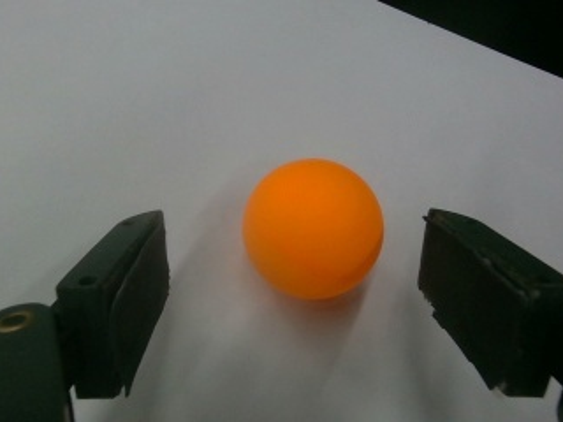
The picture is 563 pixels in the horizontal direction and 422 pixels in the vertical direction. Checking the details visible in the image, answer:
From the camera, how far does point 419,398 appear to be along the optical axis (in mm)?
111

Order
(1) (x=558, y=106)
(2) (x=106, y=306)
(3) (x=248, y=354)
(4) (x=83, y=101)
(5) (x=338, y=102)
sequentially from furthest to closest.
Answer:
1. (1) (x=558, y=106)
2. (5) (x=338, y=102)
3. (4) (x=83, y=101)
4. (3) (x=248, y=354)
5. (2) (x=106, y=306)

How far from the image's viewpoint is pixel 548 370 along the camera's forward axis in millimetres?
69

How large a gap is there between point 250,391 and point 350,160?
97 millimetres

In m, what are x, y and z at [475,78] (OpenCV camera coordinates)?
(0.106, -0.073, 0.216)

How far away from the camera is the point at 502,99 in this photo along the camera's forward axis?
20.8 cm

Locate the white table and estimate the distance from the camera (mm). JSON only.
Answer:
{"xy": [16, 106], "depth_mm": 141}

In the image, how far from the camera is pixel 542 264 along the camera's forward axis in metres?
0.072

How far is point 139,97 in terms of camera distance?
0.157 meters

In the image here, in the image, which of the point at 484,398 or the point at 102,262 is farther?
the point at 484,398

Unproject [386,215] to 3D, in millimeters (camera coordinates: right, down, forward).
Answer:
(39, 2, 146)

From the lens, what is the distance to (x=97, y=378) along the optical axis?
63mm

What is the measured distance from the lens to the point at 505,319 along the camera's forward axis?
2.76 inches

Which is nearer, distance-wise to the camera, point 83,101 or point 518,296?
point 518,296

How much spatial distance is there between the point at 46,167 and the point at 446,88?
19.1 cm

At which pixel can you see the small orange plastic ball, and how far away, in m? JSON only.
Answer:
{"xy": [314, 227], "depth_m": 0.097}

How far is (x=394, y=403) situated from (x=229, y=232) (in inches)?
2.78

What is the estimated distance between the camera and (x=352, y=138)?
0.551ft

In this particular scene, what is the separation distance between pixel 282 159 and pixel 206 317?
0.070 meters
